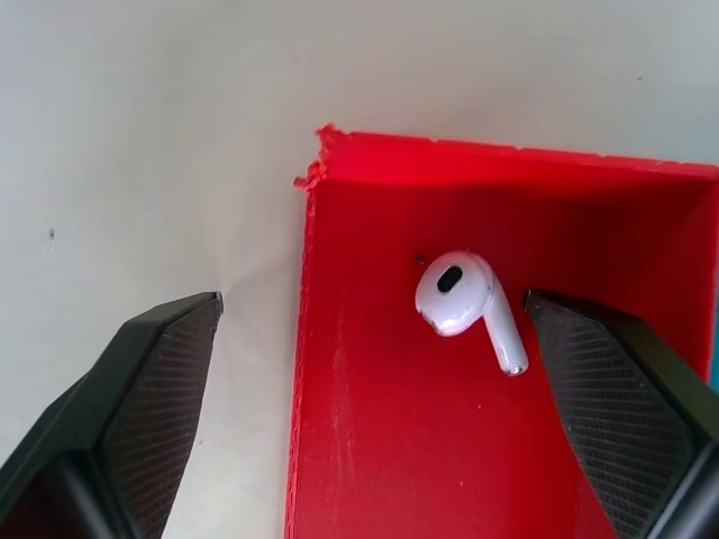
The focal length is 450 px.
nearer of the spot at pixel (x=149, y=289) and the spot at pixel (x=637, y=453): the spot at pixel (x=637, y=453)
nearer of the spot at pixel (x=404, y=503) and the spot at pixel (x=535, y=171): the spot at pixel (x=535, y=171)
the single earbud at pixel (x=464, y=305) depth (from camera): 92 millimeters
